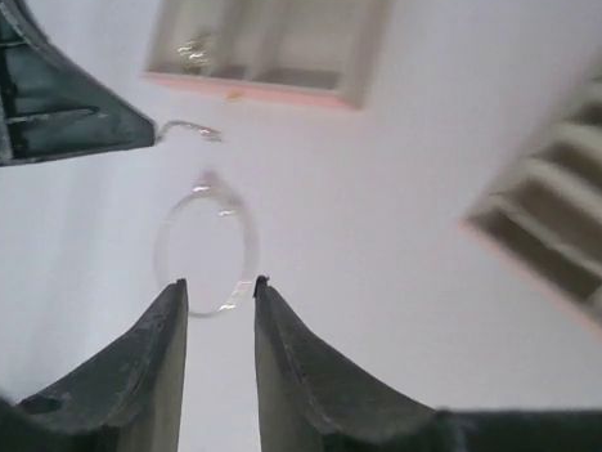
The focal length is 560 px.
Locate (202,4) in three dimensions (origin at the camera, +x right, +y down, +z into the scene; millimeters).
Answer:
(-91, -202, 499)

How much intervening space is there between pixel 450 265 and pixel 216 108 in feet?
0.799

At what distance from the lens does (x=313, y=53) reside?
1.402 ft

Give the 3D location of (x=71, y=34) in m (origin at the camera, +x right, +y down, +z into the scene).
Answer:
(-0.274, -0.229, 0.630)

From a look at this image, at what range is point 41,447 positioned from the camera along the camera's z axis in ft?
0.129

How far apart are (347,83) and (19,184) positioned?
48.0 cm

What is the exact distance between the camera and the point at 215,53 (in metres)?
0.458

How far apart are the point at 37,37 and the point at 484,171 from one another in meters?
0.266

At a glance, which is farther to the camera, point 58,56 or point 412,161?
point 412,161

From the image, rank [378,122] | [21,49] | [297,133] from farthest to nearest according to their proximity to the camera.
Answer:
1. [297,133]
2. [378,122]
3. [21,49]

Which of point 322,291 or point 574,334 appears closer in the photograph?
point 574,334

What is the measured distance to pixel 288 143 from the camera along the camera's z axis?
43.7 centimetres

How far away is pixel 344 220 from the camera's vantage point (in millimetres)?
403

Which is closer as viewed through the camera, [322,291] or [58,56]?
[58,56]

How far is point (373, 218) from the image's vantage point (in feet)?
1.282

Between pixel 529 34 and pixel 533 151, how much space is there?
12.1cm

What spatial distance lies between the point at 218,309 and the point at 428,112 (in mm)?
226

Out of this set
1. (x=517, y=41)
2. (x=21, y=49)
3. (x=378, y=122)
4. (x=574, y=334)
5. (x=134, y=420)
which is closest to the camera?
(x=134, y=420)

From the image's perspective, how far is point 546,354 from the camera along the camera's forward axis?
325 mm

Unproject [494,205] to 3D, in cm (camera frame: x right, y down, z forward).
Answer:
(8.8, -0.9, 27.0)

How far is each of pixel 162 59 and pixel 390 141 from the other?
0.246 meters

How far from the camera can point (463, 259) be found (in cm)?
35.5

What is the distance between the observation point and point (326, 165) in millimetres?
416
